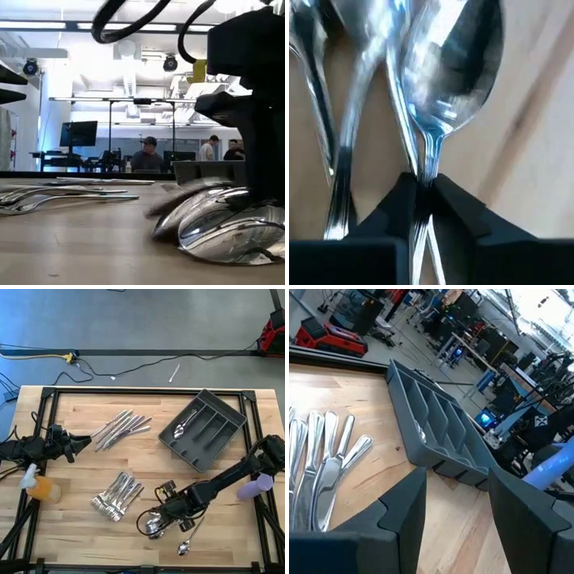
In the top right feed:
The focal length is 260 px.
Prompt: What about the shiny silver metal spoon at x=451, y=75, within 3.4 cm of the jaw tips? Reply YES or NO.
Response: NO

